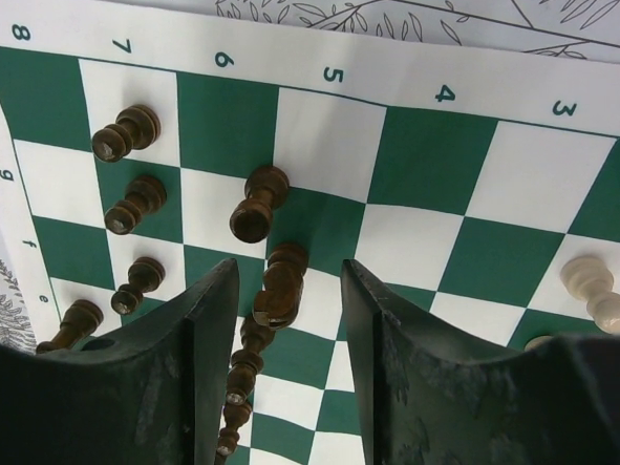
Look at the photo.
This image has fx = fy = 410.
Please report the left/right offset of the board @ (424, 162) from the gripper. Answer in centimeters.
4.9 cm to the right
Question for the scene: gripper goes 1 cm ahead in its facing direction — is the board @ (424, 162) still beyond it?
yes
